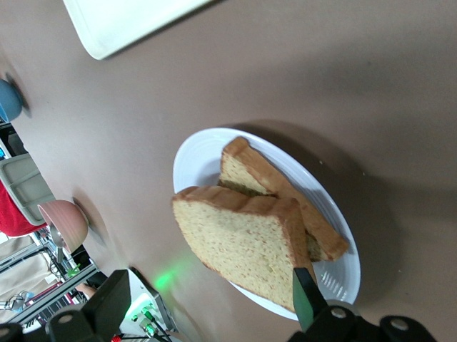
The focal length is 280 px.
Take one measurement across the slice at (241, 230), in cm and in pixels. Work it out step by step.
True span ≈ 13.3 cm
Endpoints: (173, 198), (311, 263)
Apparent span = sqrt((311 - 173)^2 + (263 - 198)^2) = 153 px
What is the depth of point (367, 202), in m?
0.211
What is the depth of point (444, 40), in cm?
14.1
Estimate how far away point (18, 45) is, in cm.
60.3
